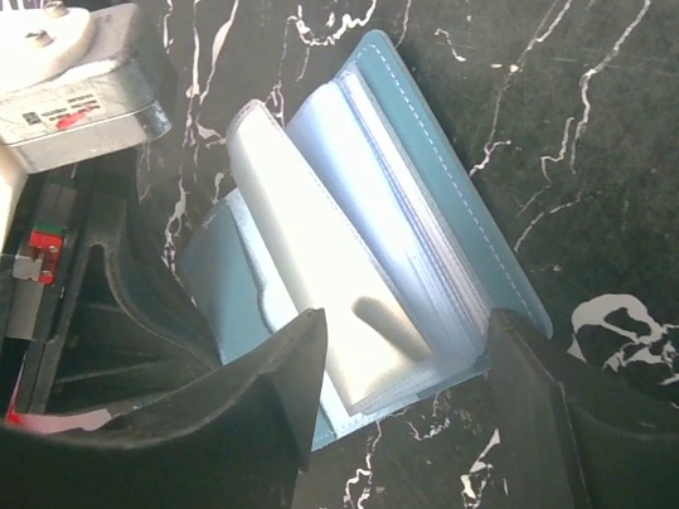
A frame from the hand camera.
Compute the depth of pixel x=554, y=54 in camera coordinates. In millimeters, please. Roughly 127 millimeters from the viewpoint.
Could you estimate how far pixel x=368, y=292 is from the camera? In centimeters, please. About 17.4 centimeters from the camera.
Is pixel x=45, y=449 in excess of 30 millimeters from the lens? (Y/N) Y
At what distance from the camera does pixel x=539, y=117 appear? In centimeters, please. It's about 13.3 centimeters away.
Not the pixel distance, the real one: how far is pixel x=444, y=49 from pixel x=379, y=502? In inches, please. approx 6.5 inches
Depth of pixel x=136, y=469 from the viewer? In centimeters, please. Approximately 5.3 centimeters.
